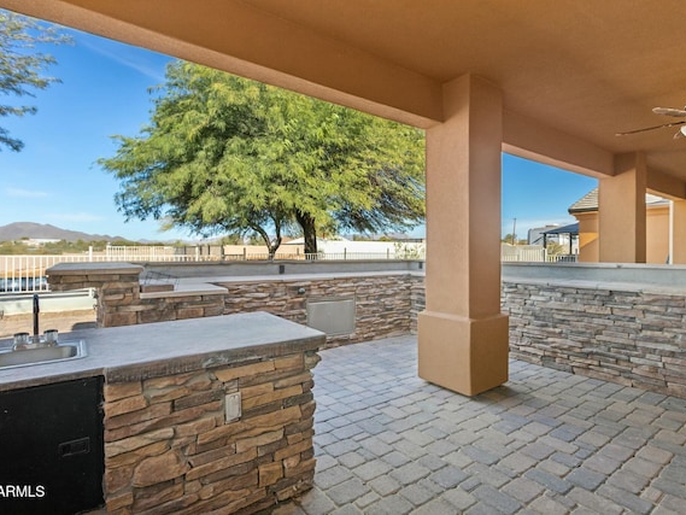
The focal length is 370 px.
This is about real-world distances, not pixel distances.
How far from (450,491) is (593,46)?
3446mm

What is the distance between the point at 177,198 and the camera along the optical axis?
944 centimetres

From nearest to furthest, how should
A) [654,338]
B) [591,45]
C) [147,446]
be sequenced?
[147,446], [591,45], [654,338]

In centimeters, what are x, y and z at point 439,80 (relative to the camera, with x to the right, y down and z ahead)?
(94, -173, 365)

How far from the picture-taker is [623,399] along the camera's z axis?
3598 mm

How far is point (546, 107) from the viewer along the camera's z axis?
428cm

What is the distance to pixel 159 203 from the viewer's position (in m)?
9.44

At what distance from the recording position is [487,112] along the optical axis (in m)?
3.69

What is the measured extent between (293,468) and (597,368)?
12.3ft

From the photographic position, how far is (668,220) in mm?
11117

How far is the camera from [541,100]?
160 inches

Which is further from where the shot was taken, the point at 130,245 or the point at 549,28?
the point at 130,245

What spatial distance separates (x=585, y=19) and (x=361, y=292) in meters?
4.20

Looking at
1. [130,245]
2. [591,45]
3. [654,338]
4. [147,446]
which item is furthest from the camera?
[130,245]

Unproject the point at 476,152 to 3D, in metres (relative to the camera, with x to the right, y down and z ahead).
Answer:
(1.29, -1.02, 3.62)

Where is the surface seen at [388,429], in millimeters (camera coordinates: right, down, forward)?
(366, 1375, 2992)

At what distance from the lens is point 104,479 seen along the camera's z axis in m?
1.66

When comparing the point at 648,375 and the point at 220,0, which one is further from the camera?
the point at 648,375

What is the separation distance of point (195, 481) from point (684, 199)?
11.4m

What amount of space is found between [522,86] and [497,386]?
3050mm

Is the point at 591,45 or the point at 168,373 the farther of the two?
the point at 591,45

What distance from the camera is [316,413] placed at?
3.33 meters

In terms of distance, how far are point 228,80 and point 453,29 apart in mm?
7187
